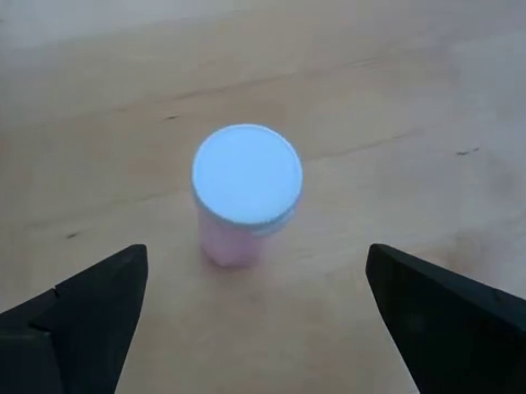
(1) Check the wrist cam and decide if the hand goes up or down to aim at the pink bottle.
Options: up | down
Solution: up
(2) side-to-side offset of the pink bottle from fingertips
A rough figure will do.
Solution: 4 mm left
